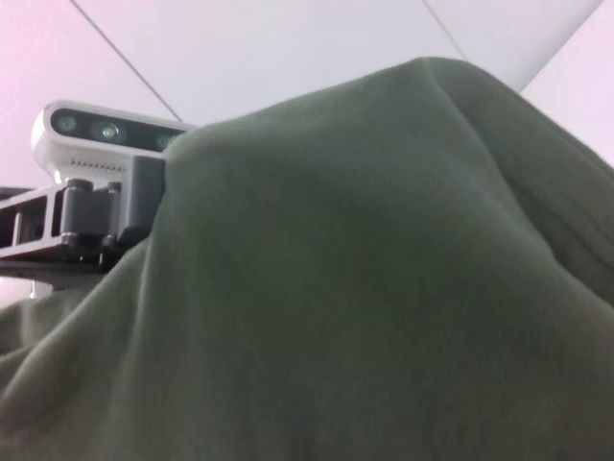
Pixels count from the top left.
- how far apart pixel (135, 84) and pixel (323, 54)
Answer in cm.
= 26.7
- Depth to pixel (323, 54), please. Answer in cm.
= 84.3
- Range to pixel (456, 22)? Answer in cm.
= 91.0
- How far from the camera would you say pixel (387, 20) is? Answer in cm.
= 87.2
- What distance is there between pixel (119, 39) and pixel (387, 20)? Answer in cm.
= 38.4
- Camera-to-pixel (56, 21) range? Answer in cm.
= 73.3
